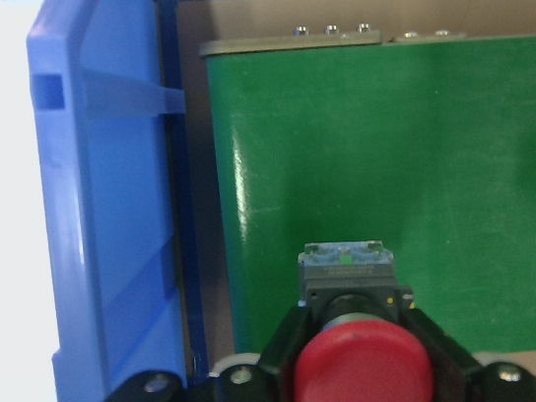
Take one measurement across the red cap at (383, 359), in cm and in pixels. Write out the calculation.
Physical size ≈ 3.5 cm
Edge pixels: (298, 359), (430, 359)
Size in the image = 430 − 298 = 132 px
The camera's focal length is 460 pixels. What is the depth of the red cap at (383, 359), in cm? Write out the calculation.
Distance from the camera = focal length × physical size / size in the image = 460 × 3.5 / 132 = 12.2 cm
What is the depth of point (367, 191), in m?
0.210
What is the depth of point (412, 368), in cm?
11.7
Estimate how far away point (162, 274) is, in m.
0.247
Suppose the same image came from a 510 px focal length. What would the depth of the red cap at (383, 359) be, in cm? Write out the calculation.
Distance from the camera = focal length × physical size / size in the image = 510 × 3.5 / 132 = 13.5 cm
